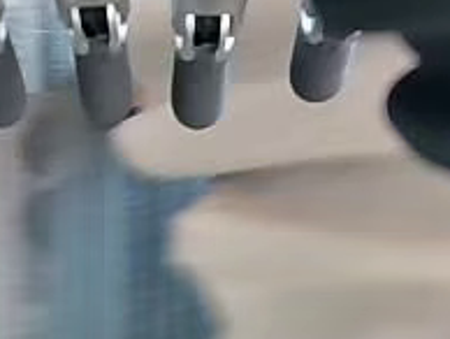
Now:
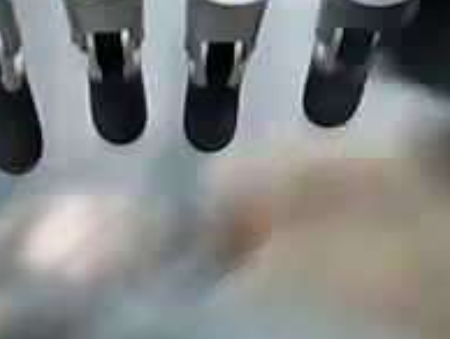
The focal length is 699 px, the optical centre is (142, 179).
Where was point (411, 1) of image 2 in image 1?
on the gripper
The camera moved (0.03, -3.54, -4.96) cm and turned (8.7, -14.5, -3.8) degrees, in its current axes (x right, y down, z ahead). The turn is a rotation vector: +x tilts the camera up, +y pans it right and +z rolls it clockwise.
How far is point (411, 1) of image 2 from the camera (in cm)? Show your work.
Same point in image 1: it moves with the camera, so can't triangulate
Depth by eye ≈ 7.9 cm
